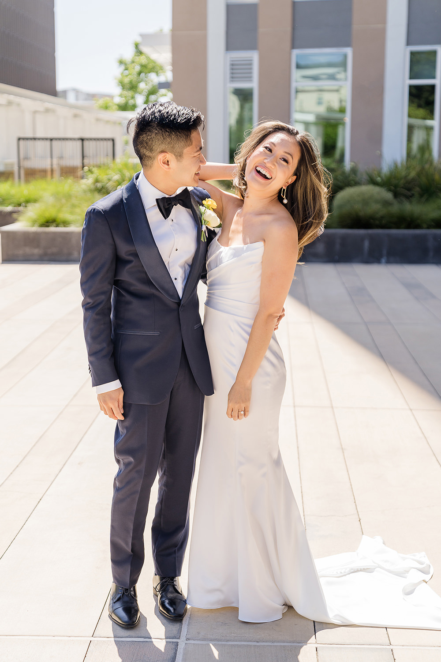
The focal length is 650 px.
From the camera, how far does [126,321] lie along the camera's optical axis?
2387mm

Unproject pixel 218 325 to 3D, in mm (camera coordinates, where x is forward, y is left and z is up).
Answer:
(2555, 6, 23)

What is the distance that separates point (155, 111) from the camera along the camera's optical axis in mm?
2244

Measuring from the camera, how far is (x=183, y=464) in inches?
104

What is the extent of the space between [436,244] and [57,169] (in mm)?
17213

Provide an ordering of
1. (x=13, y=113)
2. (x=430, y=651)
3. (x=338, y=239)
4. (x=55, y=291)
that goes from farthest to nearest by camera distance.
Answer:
1. (x=13, y=113)
2. (x=338, y=239)
3. (x=55, y=291)
4. (x=430, y=651)

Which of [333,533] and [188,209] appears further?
[333,533]

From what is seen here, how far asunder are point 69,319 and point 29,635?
537 cm

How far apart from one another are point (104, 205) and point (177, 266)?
34 cm

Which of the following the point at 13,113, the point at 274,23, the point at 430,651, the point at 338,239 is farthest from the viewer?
the point at 13,113

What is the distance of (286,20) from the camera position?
1526cm

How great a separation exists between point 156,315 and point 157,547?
1035 millimetres

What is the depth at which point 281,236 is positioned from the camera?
243 cm

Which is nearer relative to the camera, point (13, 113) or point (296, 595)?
point (296, 595)

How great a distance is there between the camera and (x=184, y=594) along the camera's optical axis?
9.00 ft

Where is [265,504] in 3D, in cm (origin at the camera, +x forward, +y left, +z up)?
(260, -18, -70)

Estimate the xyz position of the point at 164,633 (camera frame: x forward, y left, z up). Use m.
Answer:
(2.49, 0.22, -1.16)

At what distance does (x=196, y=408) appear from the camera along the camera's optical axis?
257cm

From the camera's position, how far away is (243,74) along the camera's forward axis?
1570 centimetres

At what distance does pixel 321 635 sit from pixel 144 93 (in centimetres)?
6094

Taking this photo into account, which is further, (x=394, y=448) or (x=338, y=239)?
(x=338, y=239)

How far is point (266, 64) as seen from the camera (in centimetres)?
1548

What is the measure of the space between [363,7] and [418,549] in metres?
14.8
